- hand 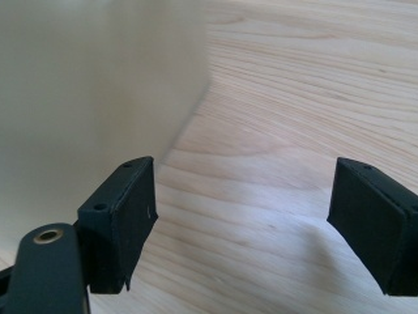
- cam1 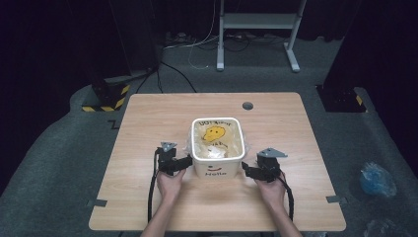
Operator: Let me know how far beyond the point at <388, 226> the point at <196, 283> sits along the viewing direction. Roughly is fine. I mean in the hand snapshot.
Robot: ~44 millimeters
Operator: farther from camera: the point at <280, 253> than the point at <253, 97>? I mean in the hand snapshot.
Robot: no
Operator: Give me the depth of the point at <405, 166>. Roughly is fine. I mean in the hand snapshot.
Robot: ~127 millimeters
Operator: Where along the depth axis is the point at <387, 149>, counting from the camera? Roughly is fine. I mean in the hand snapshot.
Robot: ~133 millimeters
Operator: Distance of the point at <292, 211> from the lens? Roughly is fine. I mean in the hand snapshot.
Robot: ~122 millimeters
